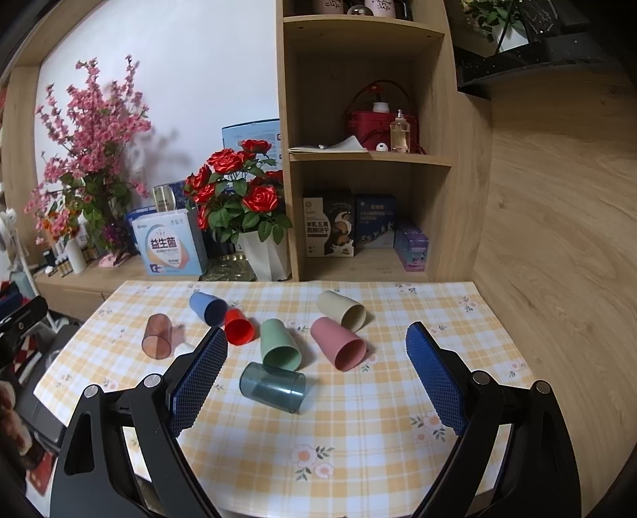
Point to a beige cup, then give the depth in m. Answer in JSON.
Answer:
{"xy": [342, 310], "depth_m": 0.485}

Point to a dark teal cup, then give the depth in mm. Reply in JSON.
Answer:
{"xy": [272, 386], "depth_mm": 333}

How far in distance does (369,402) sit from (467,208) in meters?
0.537

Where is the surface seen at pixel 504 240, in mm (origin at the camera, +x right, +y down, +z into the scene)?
(472, -61, 478)

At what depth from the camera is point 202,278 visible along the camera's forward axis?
0.796m

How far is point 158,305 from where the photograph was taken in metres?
0.615

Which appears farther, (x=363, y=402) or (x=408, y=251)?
(x=408, y=251)

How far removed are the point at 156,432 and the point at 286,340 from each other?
1.240 feet

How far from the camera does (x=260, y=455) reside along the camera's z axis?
0.909 feet

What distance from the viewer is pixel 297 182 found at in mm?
680

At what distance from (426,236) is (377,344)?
0.430 metres

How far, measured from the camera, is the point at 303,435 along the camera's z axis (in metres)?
0.310

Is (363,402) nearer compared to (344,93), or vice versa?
(363,402)

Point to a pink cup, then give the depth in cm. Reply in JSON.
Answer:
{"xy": [337, 349], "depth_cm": 39.6}

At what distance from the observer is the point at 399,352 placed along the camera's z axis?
0.454 meters

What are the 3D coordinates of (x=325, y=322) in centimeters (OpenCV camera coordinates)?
(2.1, 11.1, 46.4)

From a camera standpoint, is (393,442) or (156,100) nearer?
(393,442)

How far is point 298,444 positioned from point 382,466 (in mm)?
129

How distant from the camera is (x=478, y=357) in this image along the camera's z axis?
15.95 inches

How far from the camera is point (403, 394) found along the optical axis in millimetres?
363
